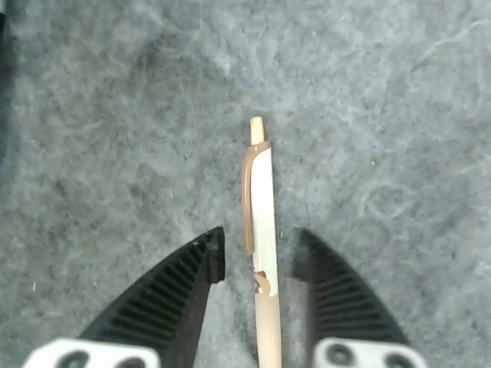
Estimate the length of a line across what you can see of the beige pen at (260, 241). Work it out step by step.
Real span ≈ 1.4 cm
Edges: (244, 243), (275, 241)
Apparent span = √((275 - 244)² + (243 - 241)²) = 31 px
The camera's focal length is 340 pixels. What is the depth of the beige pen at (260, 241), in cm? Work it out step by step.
Distance from the camera = focal length · real span / apparent span = 340 · 1.4 / 31 = 15.4 cm
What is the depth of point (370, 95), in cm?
15.6
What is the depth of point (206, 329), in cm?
16.0
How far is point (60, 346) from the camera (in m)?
0.073
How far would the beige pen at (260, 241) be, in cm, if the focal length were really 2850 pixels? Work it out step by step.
Distance from the camera = focal length · real span / apparent span = 2850 · 1.4 / 31 = 128.7 cm
